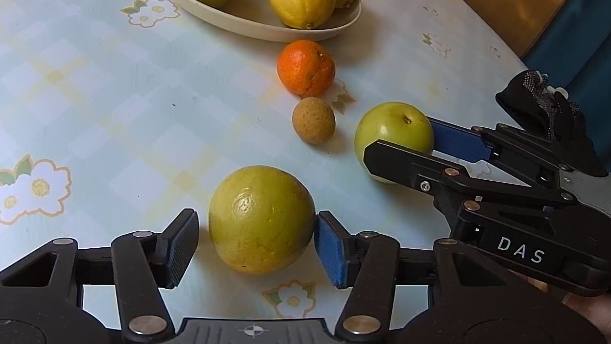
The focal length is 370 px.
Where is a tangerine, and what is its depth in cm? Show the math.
Pixel: (306, 68)
Endpoints: (281, 52), (329, 87)
Size in pixels = √((329 − 281)² + (87 − 52)²) = 59 px
Actual size ≈ 4.0 cm
Depth = focal length × actual size / size in pixels = 370 × 4.0 / 59 = 25.1 cm
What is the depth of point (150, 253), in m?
0.096
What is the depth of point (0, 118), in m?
0.174
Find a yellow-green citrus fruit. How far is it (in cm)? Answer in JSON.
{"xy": [260, 220], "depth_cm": 12.8}
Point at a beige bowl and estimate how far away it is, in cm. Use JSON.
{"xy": [242, 23], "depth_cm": 24.4}
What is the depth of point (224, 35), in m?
0.271
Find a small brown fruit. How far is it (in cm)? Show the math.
Pixel: (314, 120)
Endpoints: (303, 99), (325, 142)
Size in pixels = √((325 − 303)² + (142 − 99)²) = 48 px
Actual size ≈ 2.9 cm
Depth = focal length × actual size / size in pixels = 370 × 2.9 / 48 = 22.4 cm
